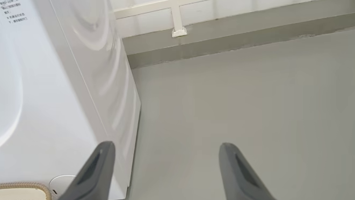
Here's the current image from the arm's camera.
Q1. What's the depth of pixel (0, 81) in this frame?
(A) 0.435 m
(B) 0.940 m
(C) 2.032 m
A1. A

Q2. Guess how far pixel (72, 127) is from the lens.
(A) 0.474 m
(B) 0.783 m
A2. A

Q3. What is the distance between the camera and pixel (99, 6)?
(A) 0.292 m
(B) 0.621 m
A3. B

Q4. What's the distance from my viewpoint to pixel (56, 113)?
(A) 0.247 m
(B) 0.133 m
(C) 0.456 m
(D) 0.072 m
A4. C

